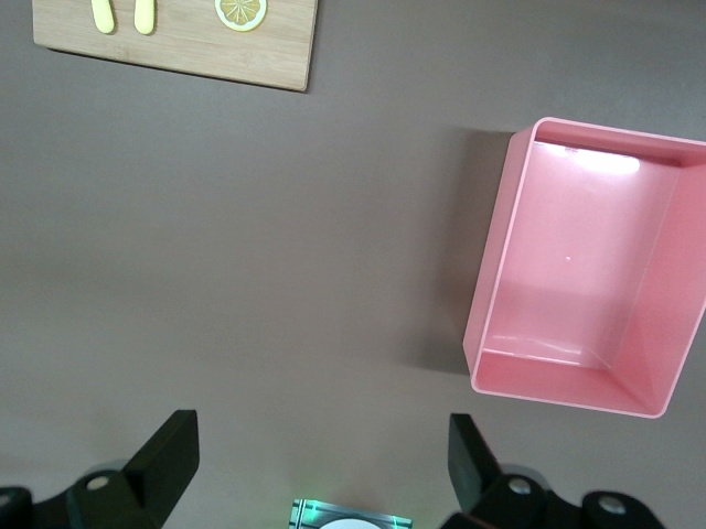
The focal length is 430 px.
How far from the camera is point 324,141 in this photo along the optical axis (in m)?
0.547

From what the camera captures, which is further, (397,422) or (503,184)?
(397,422)

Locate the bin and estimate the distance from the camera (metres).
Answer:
(488,299), 0.501 metres

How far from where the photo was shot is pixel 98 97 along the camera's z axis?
1.775 feet

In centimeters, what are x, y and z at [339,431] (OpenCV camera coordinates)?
(-2.5, 25.4, 65.3)

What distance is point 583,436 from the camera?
64.1 cm

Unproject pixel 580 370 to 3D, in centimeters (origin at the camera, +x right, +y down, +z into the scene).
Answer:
(31.7, 14.8, 59.8)

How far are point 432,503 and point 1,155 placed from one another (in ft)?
2.641

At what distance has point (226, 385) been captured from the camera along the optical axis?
0.640 metres

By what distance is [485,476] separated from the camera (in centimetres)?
11.3

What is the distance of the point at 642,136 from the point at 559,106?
11.6cm

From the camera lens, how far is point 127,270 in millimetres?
599

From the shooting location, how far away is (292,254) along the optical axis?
585 mm

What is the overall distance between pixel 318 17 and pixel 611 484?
2.612 feet

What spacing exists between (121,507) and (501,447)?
0.660m

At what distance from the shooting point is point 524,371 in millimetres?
572

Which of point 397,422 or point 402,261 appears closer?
point 402,261

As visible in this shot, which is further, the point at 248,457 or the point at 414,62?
the point at 248,457
